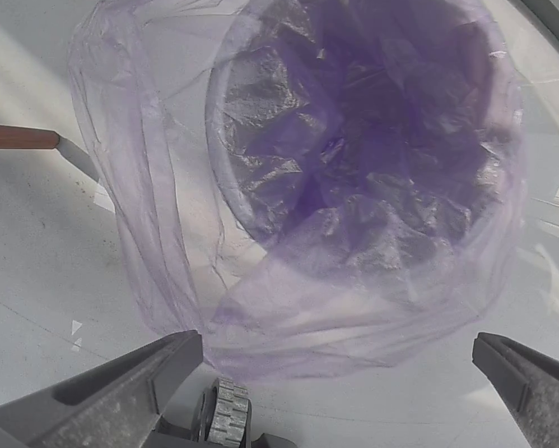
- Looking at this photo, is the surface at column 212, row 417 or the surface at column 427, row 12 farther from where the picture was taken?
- the surface at column 212, row 417
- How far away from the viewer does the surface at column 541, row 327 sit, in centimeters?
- 55.6 cm
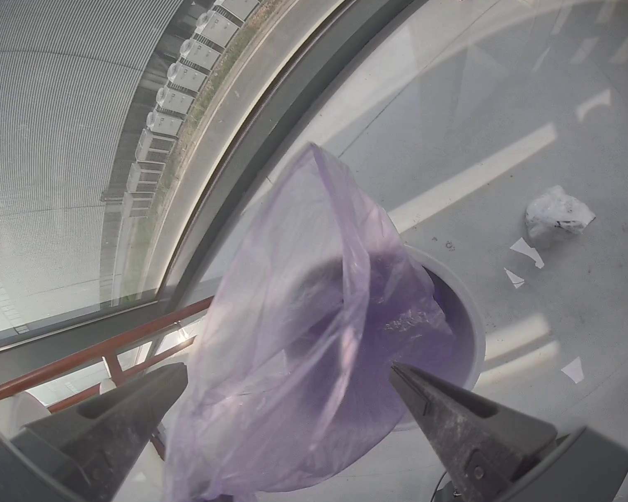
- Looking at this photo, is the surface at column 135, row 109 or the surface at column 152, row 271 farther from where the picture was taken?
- the surface at column 152, row 271
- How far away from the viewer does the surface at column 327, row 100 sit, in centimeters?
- 42.2 cm
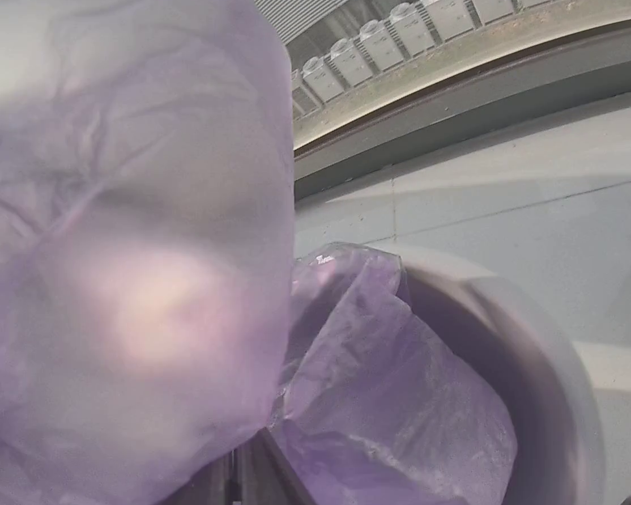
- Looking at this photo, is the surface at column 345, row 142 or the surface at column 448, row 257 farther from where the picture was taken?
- the surface at column 345, row 142
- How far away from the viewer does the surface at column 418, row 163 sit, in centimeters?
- 47.9 cm
